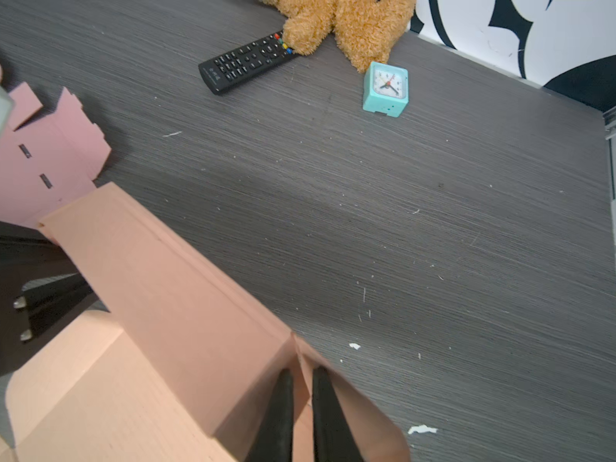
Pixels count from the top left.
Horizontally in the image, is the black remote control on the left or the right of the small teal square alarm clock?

left

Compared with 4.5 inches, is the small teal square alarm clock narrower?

Yep

